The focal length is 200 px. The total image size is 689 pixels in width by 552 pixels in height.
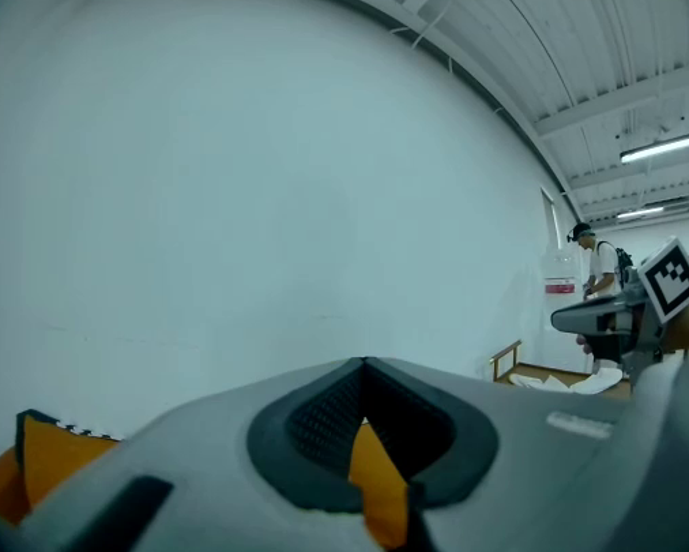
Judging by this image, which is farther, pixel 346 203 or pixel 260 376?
pixel 346 203

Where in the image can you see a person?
(597, 263)

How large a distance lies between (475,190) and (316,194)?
3.008ft

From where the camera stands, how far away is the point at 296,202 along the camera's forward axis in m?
0.556

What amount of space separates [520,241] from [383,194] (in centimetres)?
126.2

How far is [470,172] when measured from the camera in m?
0.942

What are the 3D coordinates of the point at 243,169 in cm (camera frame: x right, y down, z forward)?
(-28.3, -28.7, 49.3)

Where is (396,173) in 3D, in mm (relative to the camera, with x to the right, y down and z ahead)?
(198, -390, 712)

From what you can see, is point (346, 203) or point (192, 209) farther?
point (346, 203)

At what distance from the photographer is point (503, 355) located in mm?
841

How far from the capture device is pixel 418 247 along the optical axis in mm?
738

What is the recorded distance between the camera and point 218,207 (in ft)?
1.542

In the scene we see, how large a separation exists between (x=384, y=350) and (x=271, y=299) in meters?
0.396

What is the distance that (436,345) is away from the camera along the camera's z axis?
763 mm

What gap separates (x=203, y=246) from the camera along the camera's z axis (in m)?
0.456

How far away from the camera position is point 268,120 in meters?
0.518

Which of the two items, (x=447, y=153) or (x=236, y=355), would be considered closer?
(x=236, y=355)

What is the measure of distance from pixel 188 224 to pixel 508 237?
1.602 meters
